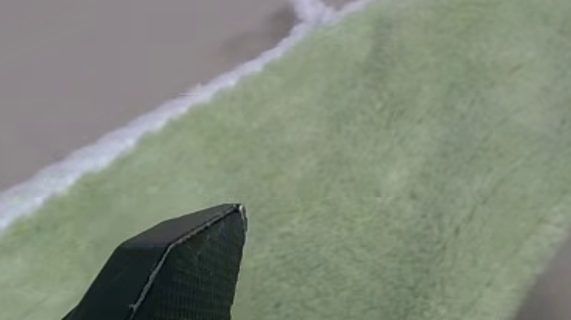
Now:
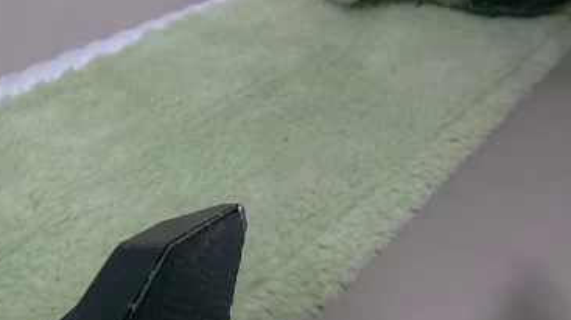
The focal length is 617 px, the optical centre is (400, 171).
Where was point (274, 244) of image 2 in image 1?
[495, 221]
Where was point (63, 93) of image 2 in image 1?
[250, 89]
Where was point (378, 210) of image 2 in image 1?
out of view
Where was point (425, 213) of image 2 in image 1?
out of view
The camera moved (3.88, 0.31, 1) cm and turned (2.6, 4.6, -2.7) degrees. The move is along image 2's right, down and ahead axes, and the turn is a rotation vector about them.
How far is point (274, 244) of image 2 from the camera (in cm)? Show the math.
In image 1: (495, 221)
Lens distortion: small
Corrected for the turn = (495, 221) rotated by (-2.6, -4.6, 2.7) degrees = (442, 252)
Disparity in x = 442 - 274 = 168 px
Pixels from centre = 442 - 400 = 42 px
Depth = (focal length · move right - pixels from centre · move ahead) / disparity = (617 · 3.88 - 42 · 1) / 168 = (2393.96 - 42) / 168 = 2351.96 / 168 = 14.0 cm
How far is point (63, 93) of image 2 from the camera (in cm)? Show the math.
In image 1: (250, 89)
Lens distortion: small
Corrected for the turn = (250, 89) rotated by (-2.6, -4.6, 2.7) degrees = (201, 108)
Disparity in x = 201 - 63 = 138 px
Pixels from centre = 201 - 400 = -199 px
Depth = (focal length · move right - pixels from centre · move ahead) / disparity = (617 · 3.88 - (-199) · 1) / 138 = (2393.96 - (-199)) / 138 = 2592.96 / 138 = 18.8 cm
